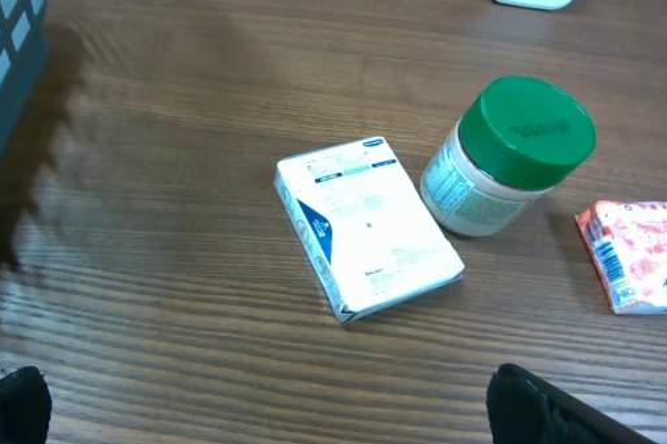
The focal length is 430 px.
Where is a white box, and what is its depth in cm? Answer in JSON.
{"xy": [382, 256], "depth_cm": 25.3}
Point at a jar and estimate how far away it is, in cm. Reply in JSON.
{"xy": [523, 137], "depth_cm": 22.7}
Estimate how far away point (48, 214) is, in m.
0.27
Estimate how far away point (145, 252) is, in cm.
26.4
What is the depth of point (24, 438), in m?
0.09
